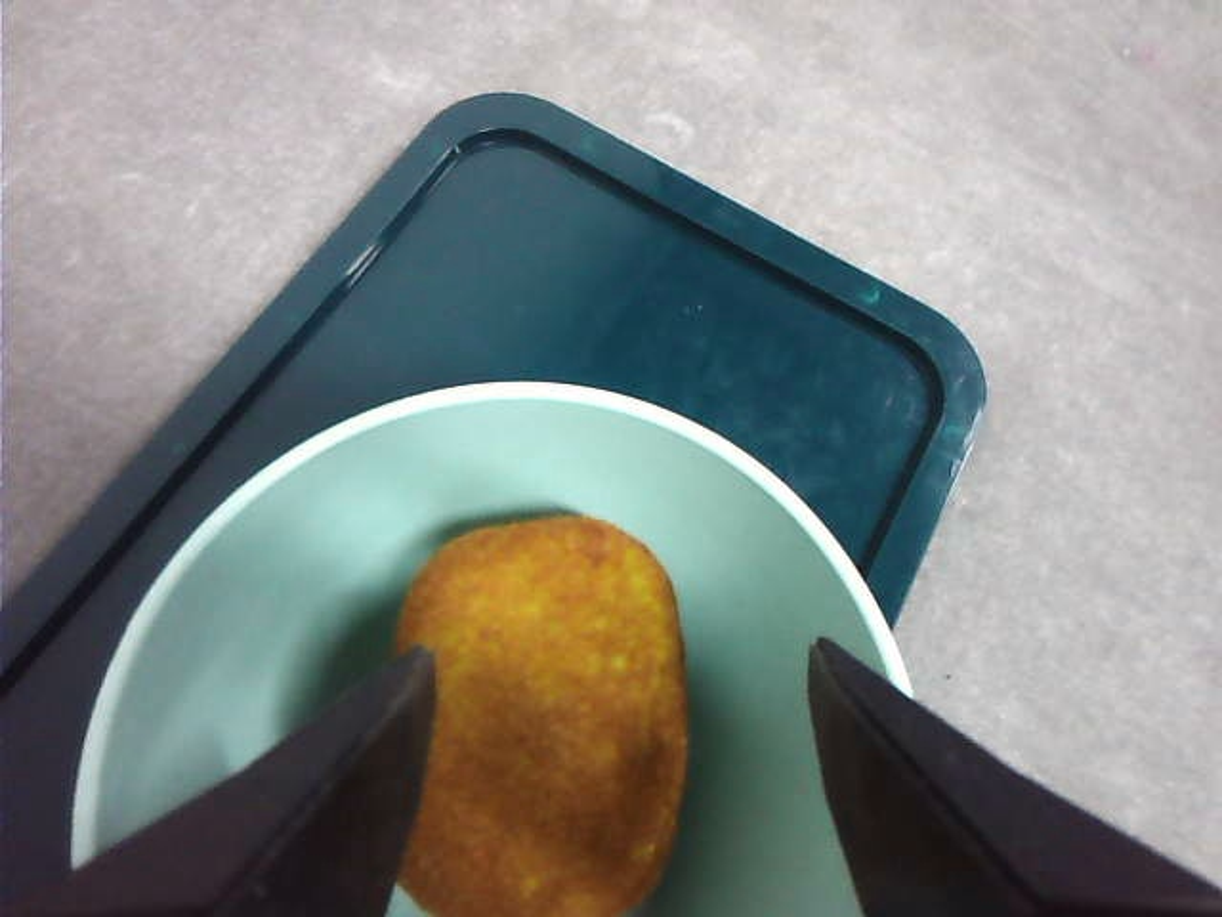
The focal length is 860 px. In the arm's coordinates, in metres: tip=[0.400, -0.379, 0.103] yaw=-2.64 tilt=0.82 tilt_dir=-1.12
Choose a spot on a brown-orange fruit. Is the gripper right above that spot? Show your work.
Brown-orange fruit: at (543, 709)
Spot straight below the gripper: (625, 696)
Error right in the image ~ -0.013 m
Error up in the image ~ -0.002 m
Image right, in the arm's axes = (cos(yaw), sin(yaw)) = (cos(-2.64), sin(-2.64)) = (-0.877, -0.481)
Image up, in the arm's axes = (-sin(yaw), cos(yaw)) = (0.481, -0.877)
Move = error right * image right + error up * image up = -0.013 * (-0.877, -0.481) + (-0.002) * (0.481, -0.877) = (0.010, 0.008) m
New position = tip + move = (0.400, -0.379) + (0.010, 0.008) = (0.410, -0.371) m
Length of the move = sqrt(0.010**2 + 0.008**2) = 0.013 m
Lined up (within 0.02 m)? 0.013 < 0.02, so yes
